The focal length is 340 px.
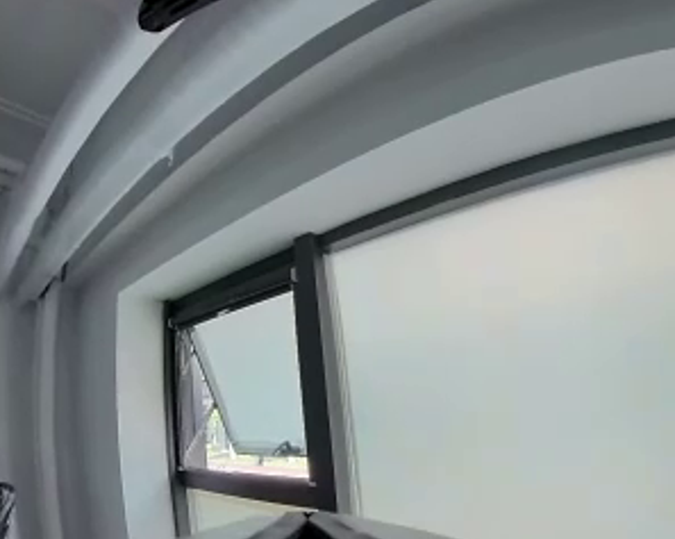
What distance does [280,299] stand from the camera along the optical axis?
4.243 feet

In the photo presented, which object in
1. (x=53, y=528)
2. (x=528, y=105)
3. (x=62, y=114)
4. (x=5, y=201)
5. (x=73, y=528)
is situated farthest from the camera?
(x=5, y=201)

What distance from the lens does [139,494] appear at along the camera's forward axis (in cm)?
113.2

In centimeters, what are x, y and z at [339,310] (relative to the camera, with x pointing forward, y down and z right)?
(114.1, 13.5, 0.9)

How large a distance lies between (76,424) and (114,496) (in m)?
0.60

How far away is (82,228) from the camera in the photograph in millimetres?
1161

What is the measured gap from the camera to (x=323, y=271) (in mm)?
1165

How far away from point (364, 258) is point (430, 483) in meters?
0.73

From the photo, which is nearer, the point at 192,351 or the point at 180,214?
the point at 180,214

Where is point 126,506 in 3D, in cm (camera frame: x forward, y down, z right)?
(106.5, 96.4, -89.0)

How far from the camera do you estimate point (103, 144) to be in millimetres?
1016

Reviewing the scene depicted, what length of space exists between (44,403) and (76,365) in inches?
11.07

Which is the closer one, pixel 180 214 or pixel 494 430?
pixel 494 430

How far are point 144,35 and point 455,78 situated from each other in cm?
67.0

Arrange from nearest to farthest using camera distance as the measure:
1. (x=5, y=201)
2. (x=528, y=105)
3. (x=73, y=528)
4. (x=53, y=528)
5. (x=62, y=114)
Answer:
1. (x=528, y=105)
2. (x=62, y=114)
3. (x=53, y=528)
4. (x=73, y=528)
5. (x=5, y=201)

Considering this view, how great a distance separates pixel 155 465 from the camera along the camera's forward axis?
1.25m

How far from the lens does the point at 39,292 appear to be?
60.06 inches

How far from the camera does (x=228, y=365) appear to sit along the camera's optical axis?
150.3 cm

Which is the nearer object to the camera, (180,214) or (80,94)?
(80,94)

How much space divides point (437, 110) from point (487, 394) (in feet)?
2.33

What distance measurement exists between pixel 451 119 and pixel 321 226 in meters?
0.54

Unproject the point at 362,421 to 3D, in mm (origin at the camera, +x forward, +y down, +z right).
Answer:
(1009, 474, 85)

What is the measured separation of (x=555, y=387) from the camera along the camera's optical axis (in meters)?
0.77
